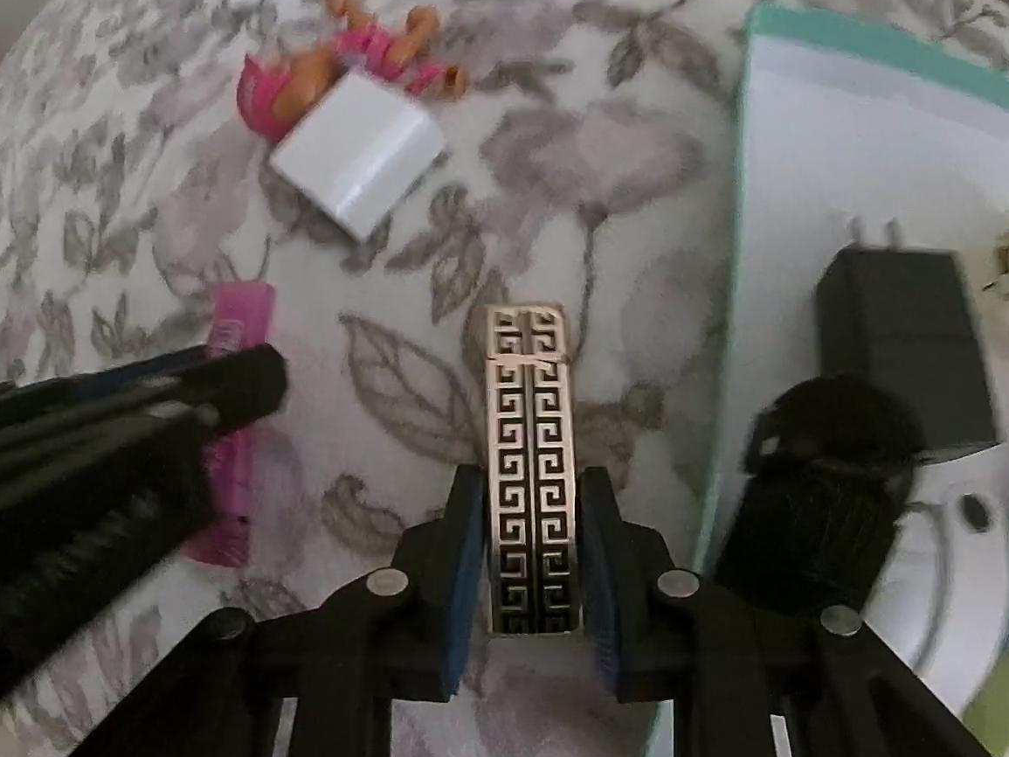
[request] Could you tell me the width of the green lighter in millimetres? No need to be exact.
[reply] not in view
